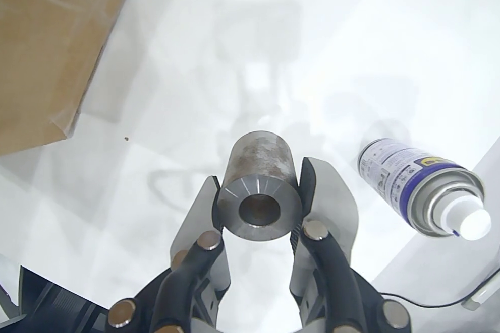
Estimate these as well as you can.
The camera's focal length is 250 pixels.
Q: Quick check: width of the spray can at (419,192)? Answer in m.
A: 0.047m or so.
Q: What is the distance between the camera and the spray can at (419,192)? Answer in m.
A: It's 0.139m away.
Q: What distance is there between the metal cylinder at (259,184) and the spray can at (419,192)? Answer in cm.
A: About 10.1cm apart.
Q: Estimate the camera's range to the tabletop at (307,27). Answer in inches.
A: Around 7.5in.
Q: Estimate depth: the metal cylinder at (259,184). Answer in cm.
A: Looks like 10.0cm.
